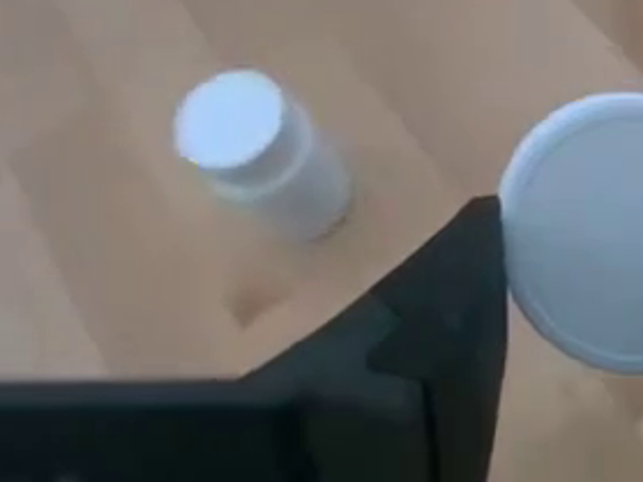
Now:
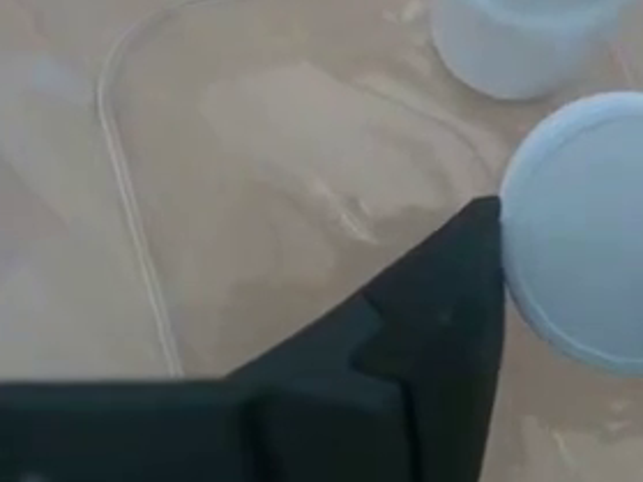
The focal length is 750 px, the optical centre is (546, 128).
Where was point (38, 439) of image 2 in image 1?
on the gripper
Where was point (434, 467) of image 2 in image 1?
on the gripper
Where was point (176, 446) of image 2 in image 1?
on the gripper
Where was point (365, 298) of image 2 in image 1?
on the gripper
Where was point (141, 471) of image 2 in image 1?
on the gripper
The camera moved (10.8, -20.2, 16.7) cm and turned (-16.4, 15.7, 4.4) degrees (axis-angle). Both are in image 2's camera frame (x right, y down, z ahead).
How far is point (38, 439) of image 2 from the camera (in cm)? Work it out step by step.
In image 1: it moves with the camera, so can't triangulate
Depth ≈ 3.5 cm
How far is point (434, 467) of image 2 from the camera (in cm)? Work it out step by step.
In image 1: it moves with the camera, so can't triangulate
Depth ≈ 7.4 cm
